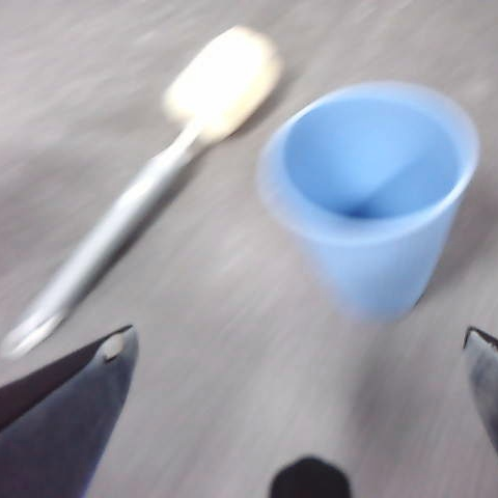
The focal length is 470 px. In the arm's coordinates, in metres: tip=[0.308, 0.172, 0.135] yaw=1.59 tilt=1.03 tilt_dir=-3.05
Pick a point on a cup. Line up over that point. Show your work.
Cup: at (367, 171)
Going straight down, the gripper lands at: (329, 453)
Gap right in the image ≈ 0.028 m
Gap up in the image ≈ 0.123 m
Image right, in the arm's axes = (cos(yaw), sin(yaw)) = (cos(1.59), sin(1.59)) = (-0.019, 1.000)
Image up, in the arm's axes = (-sin(yaw), cos(yaw)) = (-1.000, -0.019)
Move = gap right × image right + gap up × image up = 0.028 × (-0.019, 1.000) + 0.123 × (-1.000, -0.019) = (-0.124, 0.026) m
Goal = tip + move = (0.308, 0.172) + (-0.124, 0.026) = (0.184, 0.198) m
Distance to move = √((-0.124)² + 0.026²) = 0.127 m
Already lined up (within 0.02 m)? 0.127 ≥ 0.02, so no
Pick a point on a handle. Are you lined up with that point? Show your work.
Handle: at (92, 254)
Going straight down, the gripper lands at: (329, 453)
Gap right in the image ≈ -0.146 m
Gap up in the image ≈ 0.117 m
Image right, in the arm's axes = (cos(yaw), sin(yaw)) = (cos(1.59), sin(1.59)) = (-0.019, 1.000)
Image up, in the arm's axes = (-sin(yaw), cos(yaw)) = (-1.000, -0.019)
Move = gap right × image right + gap up × image up = -0.146 × (-0.019, 1.000) + 0.117 × (-1.000, -0.019) = (-0.114, -0.148) m
Goal = tip + move = (0.308, 0.172) + (-0.114, -0.148) = (0.194, 0.024) m
Distance to move = √((-0.114)² + (-0.148)²) = 0.187 m
Lined up (within 0.02 m)? 0.187 ≥ 0.02, so no
